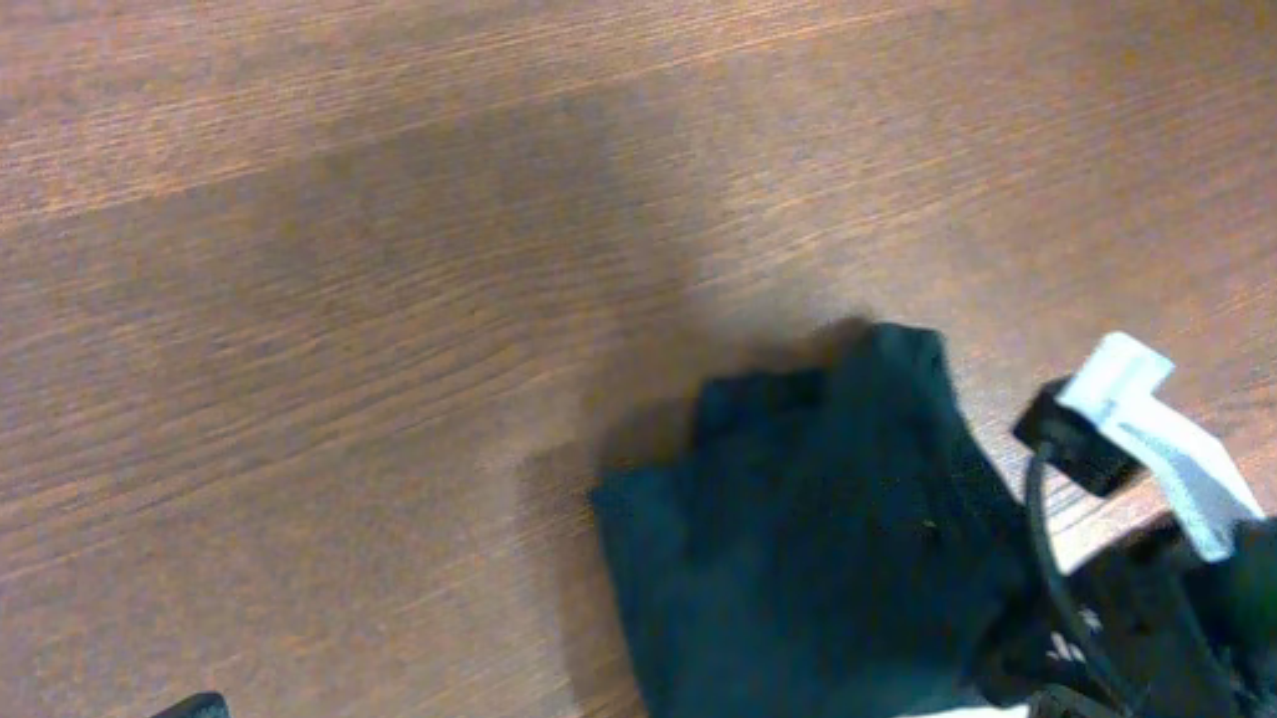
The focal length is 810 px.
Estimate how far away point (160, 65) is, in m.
0.28
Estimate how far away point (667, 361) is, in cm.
34.0
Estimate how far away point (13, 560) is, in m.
0.26
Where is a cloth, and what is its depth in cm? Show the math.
Position in the image: (818, 547)
Opposite edges: (621, 619), (1004, 488)
Apparent size = sqrt((1004 - 621)^2 + (619 - 488)^2) = 405 px
True size: about 16.9 cm
Distance = focal length * true size / apparent size = 810 * 16.9 / 405 = 33.8 cm
